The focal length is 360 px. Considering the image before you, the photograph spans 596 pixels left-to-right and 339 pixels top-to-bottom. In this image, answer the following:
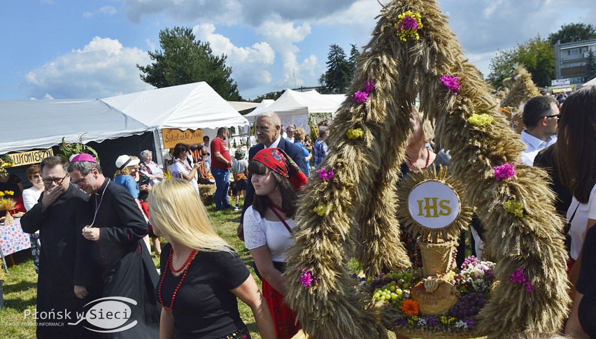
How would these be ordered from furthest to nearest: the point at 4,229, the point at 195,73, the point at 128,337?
1. the point at 195,73
2. the point at 4,229
3. the point at 128,337

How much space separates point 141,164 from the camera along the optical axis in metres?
7.82

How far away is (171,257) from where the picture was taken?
83.0 inches

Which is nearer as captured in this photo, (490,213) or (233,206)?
(490,213)

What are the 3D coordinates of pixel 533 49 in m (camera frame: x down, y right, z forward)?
(-14.33, 28.14, 43.41)

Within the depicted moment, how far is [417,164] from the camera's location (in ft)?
10.00

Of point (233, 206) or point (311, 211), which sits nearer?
point (311, 211)

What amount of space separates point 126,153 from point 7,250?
4318 mm

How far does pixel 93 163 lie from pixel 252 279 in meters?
2.35

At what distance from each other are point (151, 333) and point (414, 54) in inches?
124

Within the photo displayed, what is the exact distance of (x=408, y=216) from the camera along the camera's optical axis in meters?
2.42

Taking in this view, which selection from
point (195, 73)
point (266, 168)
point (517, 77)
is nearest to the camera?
point (266, 168)

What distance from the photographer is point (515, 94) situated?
8539mm

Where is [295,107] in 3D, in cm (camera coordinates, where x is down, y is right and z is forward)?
(-267, -9, 1557)

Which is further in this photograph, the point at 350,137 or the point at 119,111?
the point at 119,111

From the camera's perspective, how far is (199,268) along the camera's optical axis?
6.35ft

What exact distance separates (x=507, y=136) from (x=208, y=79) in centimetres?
3612

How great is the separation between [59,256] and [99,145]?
7.50 m

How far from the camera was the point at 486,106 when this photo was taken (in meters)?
1.89

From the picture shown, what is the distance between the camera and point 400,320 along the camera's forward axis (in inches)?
84.4

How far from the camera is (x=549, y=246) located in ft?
5.66

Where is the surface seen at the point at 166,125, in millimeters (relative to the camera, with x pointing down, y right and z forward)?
(-1199, -3622, 9977)

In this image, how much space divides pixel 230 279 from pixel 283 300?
77 centimetres
